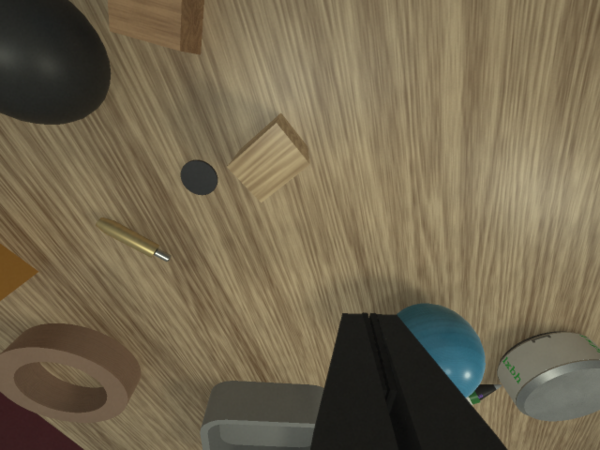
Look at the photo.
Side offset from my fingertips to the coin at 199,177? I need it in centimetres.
Left 8.8 cm
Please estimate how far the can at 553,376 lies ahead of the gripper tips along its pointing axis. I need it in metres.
Approx. 0.066 m
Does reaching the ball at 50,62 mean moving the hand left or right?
Left
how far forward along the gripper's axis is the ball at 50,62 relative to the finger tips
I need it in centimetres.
Approx. 5.3 cm
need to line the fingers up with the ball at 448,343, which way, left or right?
Right
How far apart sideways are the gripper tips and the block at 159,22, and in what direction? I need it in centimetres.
Left 8.2 cm
